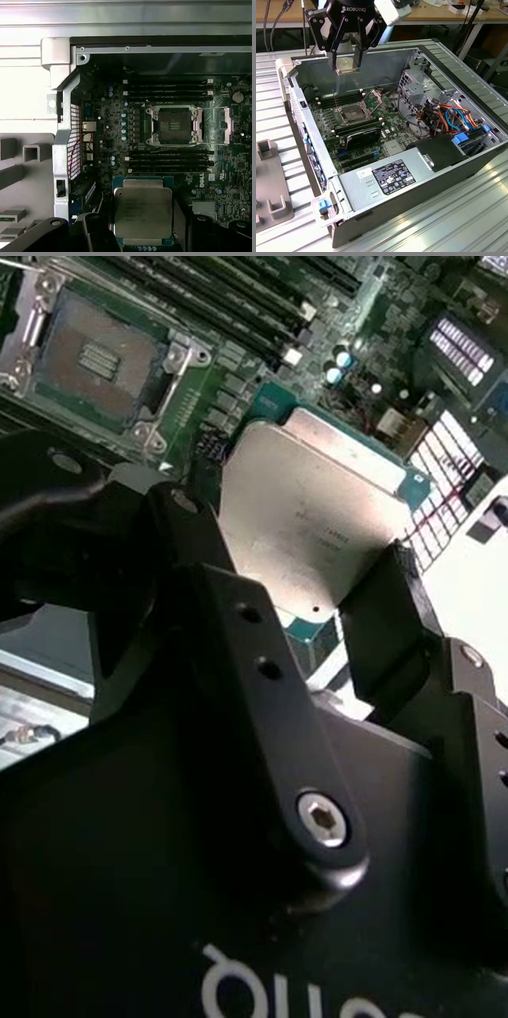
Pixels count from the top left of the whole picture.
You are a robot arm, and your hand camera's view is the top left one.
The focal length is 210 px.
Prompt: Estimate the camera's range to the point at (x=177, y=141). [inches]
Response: About 14.7 in.

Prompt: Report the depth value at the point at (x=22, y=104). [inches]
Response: About 16.0 in.

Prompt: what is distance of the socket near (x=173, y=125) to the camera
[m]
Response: About 0.374 m.

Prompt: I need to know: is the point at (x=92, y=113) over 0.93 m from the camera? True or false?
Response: False.

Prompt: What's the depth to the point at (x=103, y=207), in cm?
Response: About 13.3 cm.

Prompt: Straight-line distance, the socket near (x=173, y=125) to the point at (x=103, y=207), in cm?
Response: About 26.6 cm.

